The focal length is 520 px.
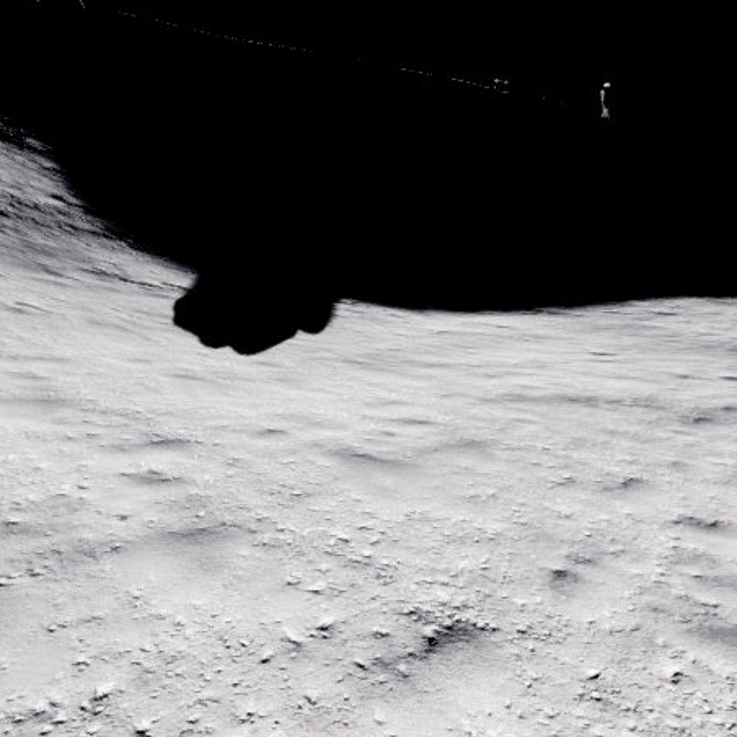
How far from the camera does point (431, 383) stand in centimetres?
1118

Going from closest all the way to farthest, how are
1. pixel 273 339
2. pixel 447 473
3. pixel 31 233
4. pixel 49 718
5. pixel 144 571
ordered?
1. pixel 49 718
2. pixel 144 571
3. pixel 447 473
4. pixel 273 339
5. pixel 31 233

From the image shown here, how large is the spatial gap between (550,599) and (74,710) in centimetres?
323

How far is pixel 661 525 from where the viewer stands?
5.53m

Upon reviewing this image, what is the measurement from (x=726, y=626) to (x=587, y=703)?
1631 millimetres

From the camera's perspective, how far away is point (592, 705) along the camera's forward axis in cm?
315

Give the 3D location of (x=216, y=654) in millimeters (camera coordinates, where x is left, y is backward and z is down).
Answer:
(909, -3282, 1727)

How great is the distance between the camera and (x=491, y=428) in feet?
27.6

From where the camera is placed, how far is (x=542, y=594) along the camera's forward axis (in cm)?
419

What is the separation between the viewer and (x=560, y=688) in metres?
3.26

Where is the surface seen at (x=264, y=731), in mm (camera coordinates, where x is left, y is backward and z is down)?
(527, -2826, 1885)

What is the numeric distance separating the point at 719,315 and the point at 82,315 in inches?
926

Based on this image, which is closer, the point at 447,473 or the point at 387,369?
the point at 447,473

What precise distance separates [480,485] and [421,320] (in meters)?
12.8

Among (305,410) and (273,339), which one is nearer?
(305,410)

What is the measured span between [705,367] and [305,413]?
38.5 feet

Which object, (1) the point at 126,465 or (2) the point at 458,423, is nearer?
(1) the point at 126,465

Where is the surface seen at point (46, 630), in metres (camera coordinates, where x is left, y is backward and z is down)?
(1.94, -3.34, 1.58)

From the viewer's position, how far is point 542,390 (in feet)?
36.5

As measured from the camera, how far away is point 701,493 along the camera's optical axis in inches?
254

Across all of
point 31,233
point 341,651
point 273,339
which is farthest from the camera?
point 31,233

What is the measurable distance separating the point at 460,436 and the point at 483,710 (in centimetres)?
498

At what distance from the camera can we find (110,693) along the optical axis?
2.96 meters
